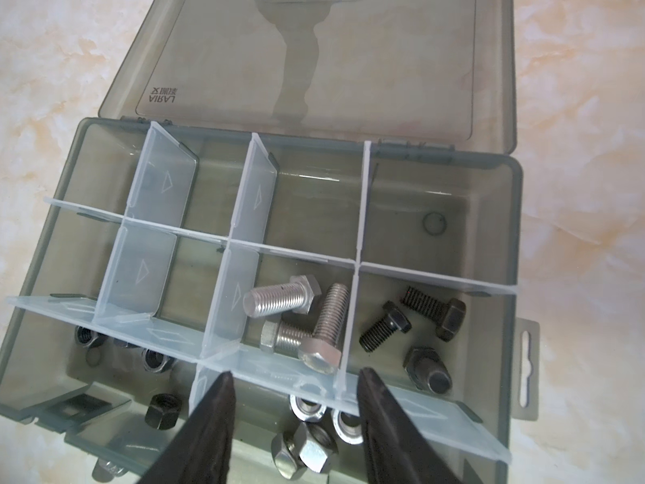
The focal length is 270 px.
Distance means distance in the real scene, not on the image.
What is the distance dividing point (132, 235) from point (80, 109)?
7.62 inches

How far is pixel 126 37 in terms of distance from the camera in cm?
26.2

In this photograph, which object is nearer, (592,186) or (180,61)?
(592,186)

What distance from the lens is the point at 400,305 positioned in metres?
0.187

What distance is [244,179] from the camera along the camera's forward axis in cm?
15.5

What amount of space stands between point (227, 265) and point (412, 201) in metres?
0.133

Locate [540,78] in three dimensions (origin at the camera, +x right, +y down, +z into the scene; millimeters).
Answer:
(156, -110, 209)

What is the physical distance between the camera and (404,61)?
0.217m

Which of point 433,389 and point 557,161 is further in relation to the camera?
point 557,161

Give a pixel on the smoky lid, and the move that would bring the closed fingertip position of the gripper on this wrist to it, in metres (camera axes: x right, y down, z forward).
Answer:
[338,63], offset (0.020, -0.187, 0.128)

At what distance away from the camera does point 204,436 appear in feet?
0.217

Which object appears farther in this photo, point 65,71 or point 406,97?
point 65,71

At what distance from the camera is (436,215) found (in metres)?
0.196

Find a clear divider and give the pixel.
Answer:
(195, 389)

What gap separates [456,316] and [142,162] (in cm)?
21.2

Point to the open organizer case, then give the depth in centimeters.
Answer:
(40, 268), 17.4 centimeters

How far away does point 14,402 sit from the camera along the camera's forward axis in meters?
0.164

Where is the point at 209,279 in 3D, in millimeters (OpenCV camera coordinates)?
(-90, 27, 205)

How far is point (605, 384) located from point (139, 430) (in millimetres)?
286

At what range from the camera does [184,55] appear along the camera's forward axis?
0.797 feet
